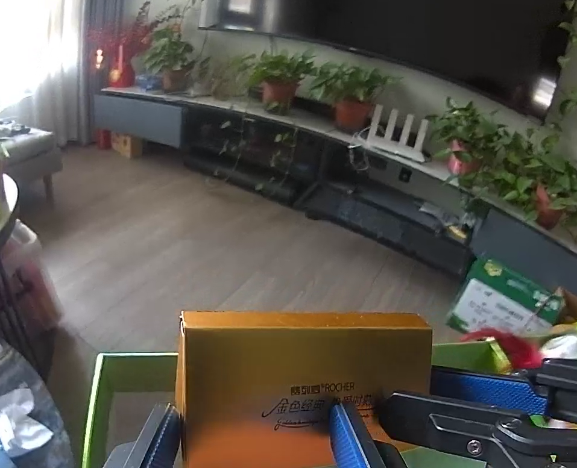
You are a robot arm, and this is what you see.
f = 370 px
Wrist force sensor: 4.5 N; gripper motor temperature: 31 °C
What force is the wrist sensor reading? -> The wrist force sensor reads 4.5 N.
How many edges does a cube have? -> A cube has 12 edges.
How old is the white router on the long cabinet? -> The photo can't show how old the router is.
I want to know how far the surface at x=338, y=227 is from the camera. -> 1.62 m
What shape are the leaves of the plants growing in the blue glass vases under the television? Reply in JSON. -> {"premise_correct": false, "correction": "The plants below the television are in reddish-brown pots, not blue glass vases."}
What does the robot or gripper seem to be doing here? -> It seems to be picking up a box from a green-edged container or placing it there.
